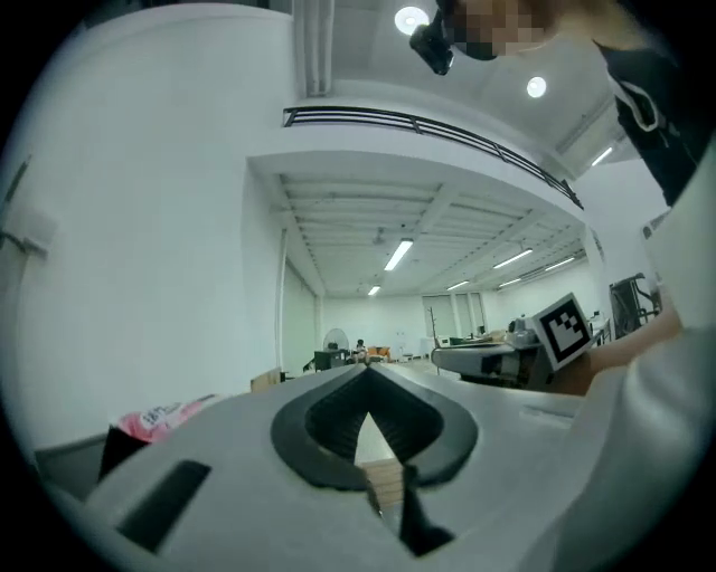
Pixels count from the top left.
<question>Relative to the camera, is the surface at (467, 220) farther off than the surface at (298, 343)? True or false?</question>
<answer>False.</answer>
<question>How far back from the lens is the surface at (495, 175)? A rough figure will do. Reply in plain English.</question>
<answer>Roughly 4 feet.</answer>
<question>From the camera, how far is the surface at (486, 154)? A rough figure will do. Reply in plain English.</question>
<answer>Around 5 feet.</answer>
